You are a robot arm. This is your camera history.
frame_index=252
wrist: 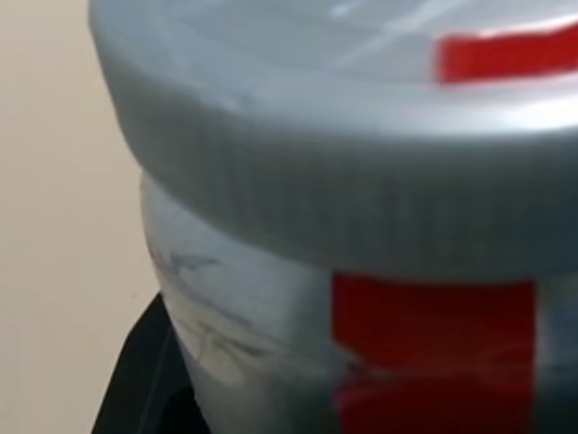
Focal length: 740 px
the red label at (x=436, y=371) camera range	0.062 m.
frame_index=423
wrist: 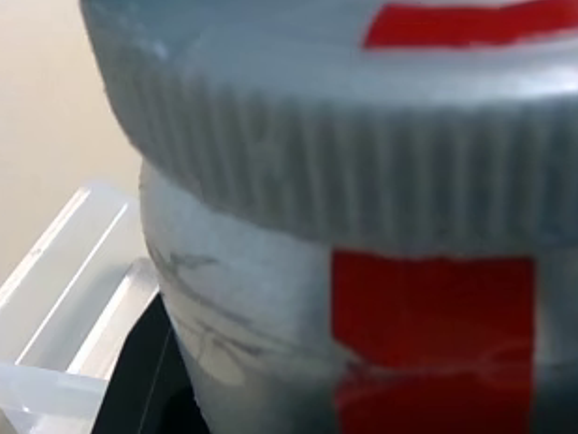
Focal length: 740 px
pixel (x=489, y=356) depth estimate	0.060 m.
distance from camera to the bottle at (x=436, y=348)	0.060 m.
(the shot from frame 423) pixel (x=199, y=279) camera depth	0.068 m.
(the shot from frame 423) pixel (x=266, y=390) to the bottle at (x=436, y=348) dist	0.017 m.
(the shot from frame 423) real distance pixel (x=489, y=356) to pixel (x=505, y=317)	0.004 m.
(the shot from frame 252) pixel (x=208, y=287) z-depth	0.069 m.
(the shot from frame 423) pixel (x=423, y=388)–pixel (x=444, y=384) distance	0.002 m.
